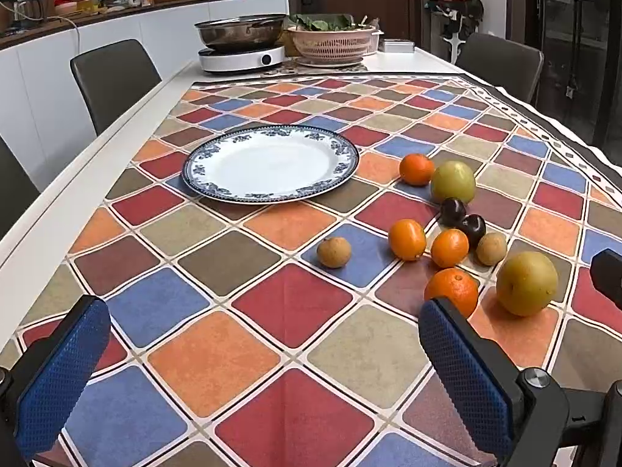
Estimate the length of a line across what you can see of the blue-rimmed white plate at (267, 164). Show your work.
Real size ≈ 21.5 cm
Edges: (184, 164), (357, 164)
Size in pixels = 357 − 184 = 173 px
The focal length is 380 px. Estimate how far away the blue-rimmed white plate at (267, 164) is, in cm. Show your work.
Distance = focal length × real size ÷ size in pixels = 380 × 21.5 ÷ 173 = 47.2 cm
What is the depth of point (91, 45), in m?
1.424
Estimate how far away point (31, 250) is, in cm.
35.2
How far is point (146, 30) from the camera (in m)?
1.998
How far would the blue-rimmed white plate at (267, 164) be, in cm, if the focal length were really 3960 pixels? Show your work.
Distance = focal length × real size ÷ size in pixels = 3960 × 21.5 ÷ 173 = 492.1 cm
